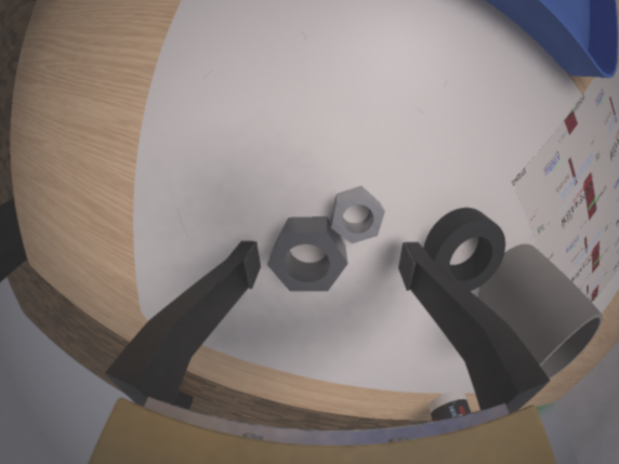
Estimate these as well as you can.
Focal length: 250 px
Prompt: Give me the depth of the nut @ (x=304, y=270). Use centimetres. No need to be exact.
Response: 15

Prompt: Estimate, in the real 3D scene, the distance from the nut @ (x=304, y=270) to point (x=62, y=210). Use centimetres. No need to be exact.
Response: 24

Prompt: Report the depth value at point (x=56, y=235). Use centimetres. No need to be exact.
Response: 16

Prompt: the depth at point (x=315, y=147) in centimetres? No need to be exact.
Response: 12

